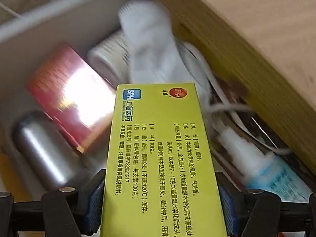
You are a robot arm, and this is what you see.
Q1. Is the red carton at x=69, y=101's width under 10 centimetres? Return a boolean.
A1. true

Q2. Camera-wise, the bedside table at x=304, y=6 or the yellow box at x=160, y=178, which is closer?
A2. the yellow box

